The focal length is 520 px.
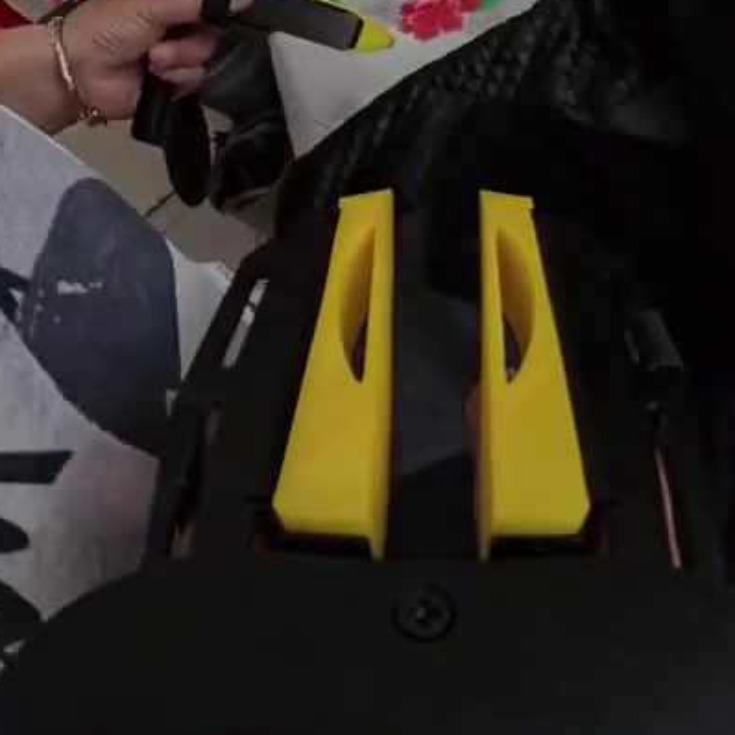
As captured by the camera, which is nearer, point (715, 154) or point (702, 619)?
point (702, 619)

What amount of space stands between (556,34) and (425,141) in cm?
12.7

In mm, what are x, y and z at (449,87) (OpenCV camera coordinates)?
(58, -197, 328)

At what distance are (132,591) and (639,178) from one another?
315 mm

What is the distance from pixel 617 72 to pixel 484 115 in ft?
0.335

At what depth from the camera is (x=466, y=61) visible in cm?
32.4

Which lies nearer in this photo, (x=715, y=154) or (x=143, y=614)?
(x=143, y=614)

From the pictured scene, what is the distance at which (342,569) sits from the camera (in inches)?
2.28

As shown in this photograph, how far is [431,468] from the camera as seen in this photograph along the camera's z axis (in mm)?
300

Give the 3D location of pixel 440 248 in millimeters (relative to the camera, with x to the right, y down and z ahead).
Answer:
(45, -73, 314)

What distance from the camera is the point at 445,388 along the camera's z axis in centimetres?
30.2

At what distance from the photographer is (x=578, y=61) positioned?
0.296 meters

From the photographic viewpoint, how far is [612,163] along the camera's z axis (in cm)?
27.7

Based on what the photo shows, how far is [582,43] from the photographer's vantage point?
29.4 centimetres

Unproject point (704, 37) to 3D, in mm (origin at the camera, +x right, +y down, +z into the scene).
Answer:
(218, -196, 238)

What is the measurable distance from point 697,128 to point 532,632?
1.038ft

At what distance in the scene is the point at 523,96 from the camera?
0.303 m

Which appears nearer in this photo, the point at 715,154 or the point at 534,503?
the point at 534,503

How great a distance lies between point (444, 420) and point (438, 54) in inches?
12.25

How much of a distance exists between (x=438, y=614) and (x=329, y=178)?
13.81 inches

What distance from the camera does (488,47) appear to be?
12.51 inches
